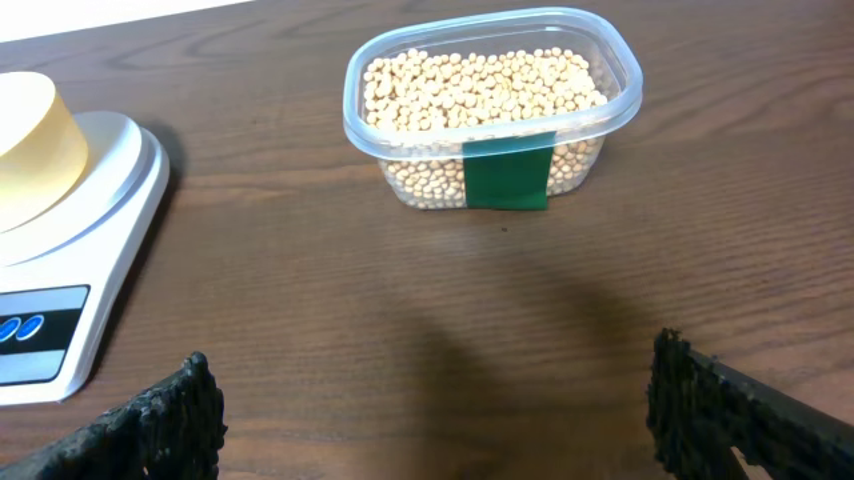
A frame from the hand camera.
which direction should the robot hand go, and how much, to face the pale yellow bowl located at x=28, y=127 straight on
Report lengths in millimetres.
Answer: 225 mm to the left; 27 mm up.
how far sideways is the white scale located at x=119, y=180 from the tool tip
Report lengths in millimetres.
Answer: 200 mm to the left.
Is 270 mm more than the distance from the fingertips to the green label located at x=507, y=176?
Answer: Yes.
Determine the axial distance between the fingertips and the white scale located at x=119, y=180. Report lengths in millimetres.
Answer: 198 mm.
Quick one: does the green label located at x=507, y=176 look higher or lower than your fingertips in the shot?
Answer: Higher.
